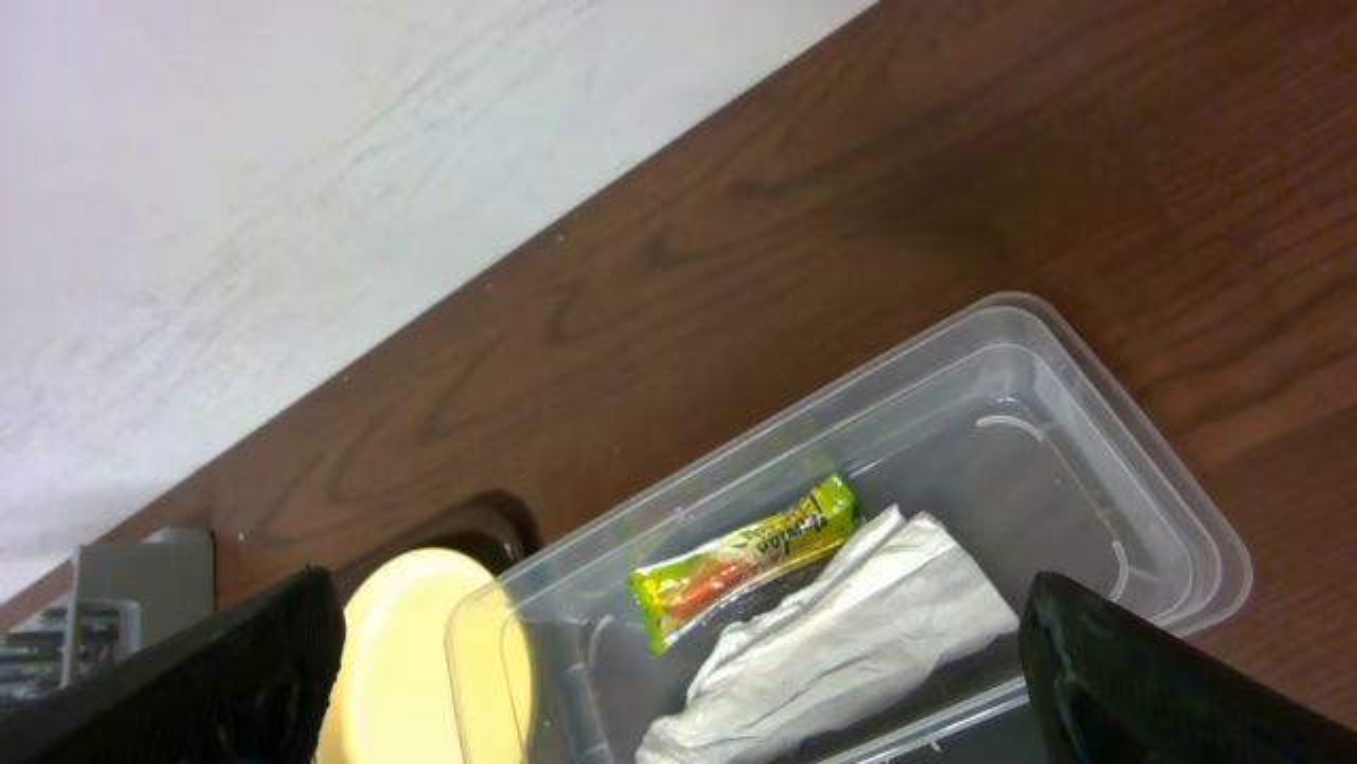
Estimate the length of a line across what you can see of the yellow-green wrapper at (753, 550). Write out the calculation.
Real span ≈ 12.6 cm
Endpoints: (644, 614), (851, 493)
Span in the image = √((851 - 644)² + (614 - 493)²) = 240 px
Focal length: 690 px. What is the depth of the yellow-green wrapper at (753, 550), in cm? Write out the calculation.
Distance from the camera = focal length × real span / span in the image = 690 × 12.6 / 240 = 36.2 cm
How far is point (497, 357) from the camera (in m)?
0.528
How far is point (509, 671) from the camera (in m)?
0.413
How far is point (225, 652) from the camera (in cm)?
7.7
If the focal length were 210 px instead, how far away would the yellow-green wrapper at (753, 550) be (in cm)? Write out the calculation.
Distance from the camera = focal length × real span / span in the image = 210 × 12.6 / 240 = 11.0 cm
